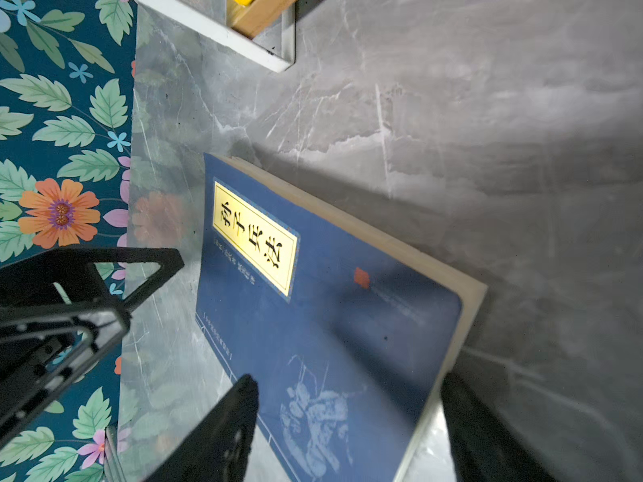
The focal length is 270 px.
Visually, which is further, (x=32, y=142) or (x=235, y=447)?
(x=32, y=142)

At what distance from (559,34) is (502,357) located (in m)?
0.095

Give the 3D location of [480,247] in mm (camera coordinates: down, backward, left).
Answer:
(2, -89, -55)

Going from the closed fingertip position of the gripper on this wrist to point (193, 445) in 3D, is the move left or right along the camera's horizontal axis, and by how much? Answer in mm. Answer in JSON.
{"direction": "left", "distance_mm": 38}

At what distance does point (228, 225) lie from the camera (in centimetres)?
17.7

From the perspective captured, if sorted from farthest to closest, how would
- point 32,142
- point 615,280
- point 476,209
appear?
point 32,142
point 476,209
point 615,280

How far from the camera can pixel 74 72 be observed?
1.525ft

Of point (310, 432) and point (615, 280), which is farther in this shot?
point (310, 432)

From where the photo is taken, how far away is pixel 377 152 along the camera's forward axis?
11.8cm

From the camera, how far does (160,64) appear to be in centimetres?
34.0

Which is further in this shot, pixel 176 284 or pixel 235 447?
pixel 176 284

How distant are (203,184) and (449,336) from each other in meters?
0.234

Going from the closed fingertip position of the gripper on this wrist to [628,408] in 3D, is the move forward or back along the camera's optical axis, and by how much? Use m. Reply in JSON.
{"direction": "back", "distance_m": 0.032}

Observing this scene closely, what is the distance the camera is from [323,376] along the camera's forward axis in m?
0.121

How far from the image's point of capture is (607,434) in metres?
0.067

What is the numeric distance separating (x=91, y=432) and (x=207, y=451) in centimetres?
64.4

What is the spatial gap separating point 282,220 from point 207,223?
0.088 meters

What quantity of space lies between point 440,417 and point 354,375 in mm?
35

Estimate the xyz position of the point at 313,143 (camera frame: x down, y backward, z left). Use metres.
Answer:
(-0.050, -0.148, 0.004)

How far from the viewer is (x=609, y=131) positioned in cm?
6.5

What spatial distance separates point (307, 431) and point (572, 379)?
0.109m

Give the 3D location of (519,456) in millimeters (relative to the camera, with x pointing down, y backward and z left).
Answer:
(46, -59, -45)

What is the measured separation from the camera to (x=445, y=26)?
9.6cm

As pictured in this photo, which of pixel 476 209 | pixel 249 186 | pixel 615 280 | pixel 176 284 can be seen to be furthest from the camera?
pixel 176 284

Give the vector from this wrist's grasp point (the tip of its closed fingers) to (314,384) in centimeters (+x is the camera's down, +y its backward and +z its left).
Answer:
(1.4, -3.1, 1.0)

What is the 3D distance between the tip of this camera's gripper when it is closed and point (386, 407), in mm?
18

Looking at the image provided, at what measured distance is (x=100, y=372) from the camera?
52.0 centimetres
